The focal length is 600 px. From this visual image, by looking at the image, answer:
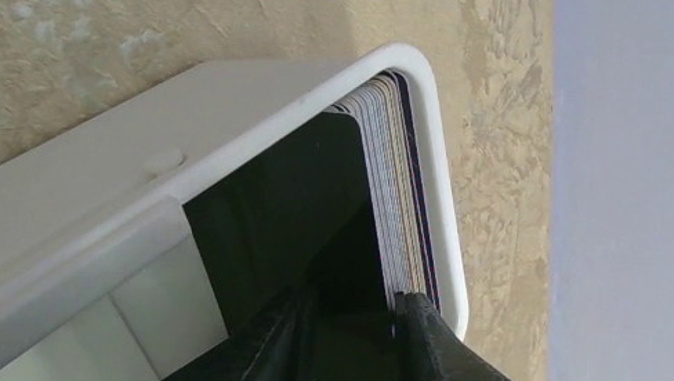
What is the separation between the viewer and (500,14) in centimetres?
26.5

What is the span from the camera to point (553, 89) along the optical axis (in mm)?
322

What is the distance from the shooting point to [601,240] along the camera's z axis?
346 mm

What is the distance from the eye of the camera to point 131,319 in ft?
0.519

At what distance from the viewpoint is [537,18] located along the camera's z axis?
0.291 metres

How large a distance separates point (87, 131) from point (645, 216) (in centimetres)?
29.7

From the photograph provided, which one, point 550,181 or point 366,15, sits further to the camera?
point 550,181

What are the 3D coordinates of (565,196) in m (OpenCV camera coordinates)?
(0.139, 0.004, 0.350)

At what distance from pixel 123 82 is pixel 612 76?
0.254 meters

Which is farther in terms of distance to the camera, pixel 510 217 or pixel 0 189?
pixel 510 217

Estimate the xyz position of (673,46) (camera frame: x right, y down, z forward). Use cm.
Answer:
(16.5, -7.1, 27.9)

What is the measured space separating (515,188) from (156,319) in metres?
0.213

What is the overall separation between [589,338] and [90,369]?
0.329 m

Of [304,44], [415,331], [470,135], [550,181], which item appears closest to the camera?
[415,331]

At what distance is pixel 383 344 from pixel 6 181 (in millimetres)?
91

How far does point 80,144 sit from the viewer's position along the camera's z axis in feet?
0.424

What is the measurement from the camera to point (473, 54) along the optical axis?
0.839 ft

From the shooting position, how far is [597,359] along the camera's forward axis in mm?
384

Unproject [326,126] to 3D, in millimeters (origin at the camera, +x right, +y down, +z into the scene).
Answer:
(-2, -14, 135)

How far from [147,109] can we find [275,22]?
0.055m

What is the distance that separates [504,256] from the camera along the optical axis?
0.322 metres

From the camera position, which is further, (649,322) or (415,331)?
(649,322)

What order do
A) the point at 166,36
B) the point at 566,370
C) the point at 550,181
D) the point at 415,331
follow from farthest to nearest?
1. the point at 566,370
2. the point at 550,181
3. the point at 166,36
4. the point at 415,331
